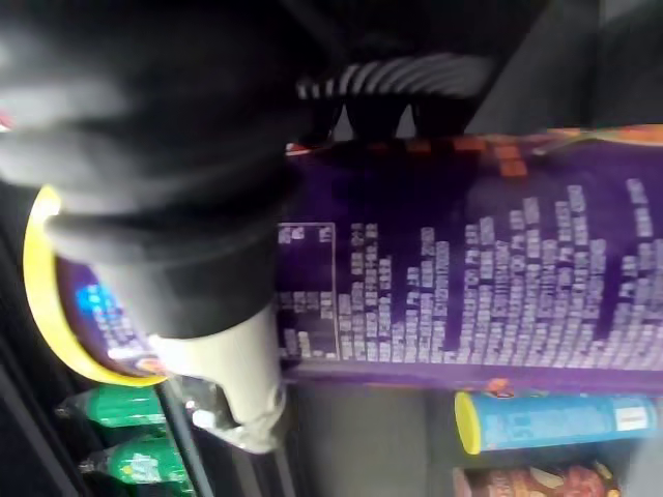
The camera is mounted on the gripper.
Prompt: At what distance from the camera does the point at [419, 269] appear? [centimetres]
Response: 7.4 centimetres, roughly.

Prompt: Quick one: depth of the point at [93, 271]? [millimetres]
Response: 83 millimetres.

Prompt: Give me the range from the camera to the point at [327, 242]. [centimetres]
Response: I'd say 7.6 centimetres.

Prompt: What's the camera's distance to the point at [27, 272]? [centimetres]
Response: Looks like 8.6 centimetres.

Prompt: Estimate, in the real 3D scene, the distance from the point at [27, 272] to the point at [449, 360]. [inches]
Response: Approximately 4.6 inches.

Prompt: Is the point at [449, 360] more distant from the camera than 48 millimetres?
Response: yes

